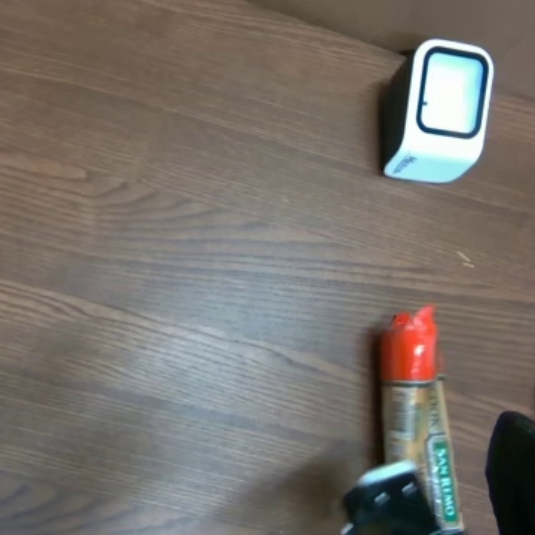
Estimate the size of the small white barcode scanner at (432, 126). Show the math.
True size ≈ 13.8 cm
Edges: (425, 180), (444, 40)
Size in the image = sqrt((444 - 425)^2 + (180 - 40)^2) = 141 px
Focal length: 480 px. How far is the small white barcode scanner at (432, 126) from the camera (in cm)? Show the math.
Distance from the camera = focal length * true size / size in the image = 480 * 13.8 / 141 = 47.0 cm
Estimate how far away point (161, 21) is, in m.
0.520
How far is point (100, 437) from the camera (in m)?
0.417
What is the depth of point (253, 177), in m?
0.500
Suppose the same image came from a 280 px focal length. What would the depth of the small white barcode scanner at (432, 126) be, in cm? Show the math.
Distance from the camera = focal length * true size / size in the image = 280 * 13.8 / 141 = 27.4 cm
